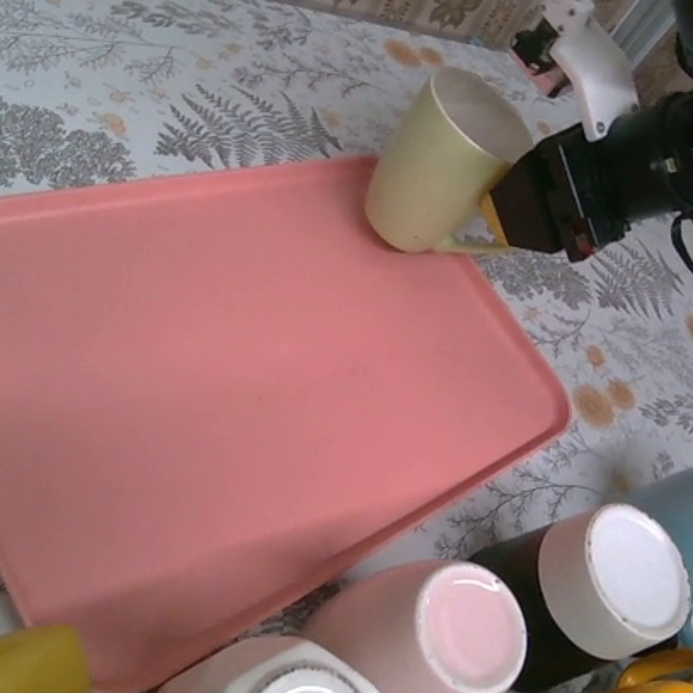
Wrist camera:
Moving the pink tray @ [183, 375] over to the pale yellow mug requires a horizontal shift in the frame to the right.
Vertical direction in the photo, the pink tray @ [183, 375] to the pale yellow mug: up.
